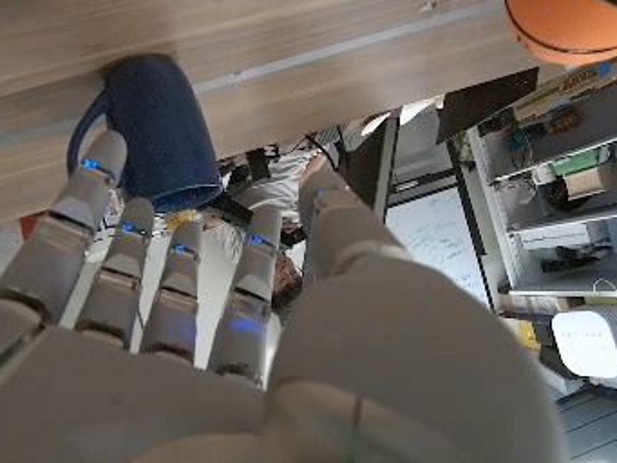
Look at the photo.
Would you say the dark blue cup at (x=156, y=127) sits under 2ft away from the camera? (Y/N)

Y

How far off is the spot at pixel (x=561, y=245) from whoever took this picture? Round it.

about 8ft

Tell me how far into the scene the spot at pixel (x=531, y=277) sits, measured from the camera. Round it.

about 9ft

the camera and the spot at pixel (x=596, y=438) less than 5.8ft apart? (Y/N)

N

What's the camera's distance to the spot at pixel (x=471, y=154)? Round it.

about 9ft

Report the depth value at the spot at pixel (x=605, y=270). Round it.

about 7ft

Is the spot at pixel (x=531, y=306) nearer than 3.4ft to the camera or not? (Y/N)

N

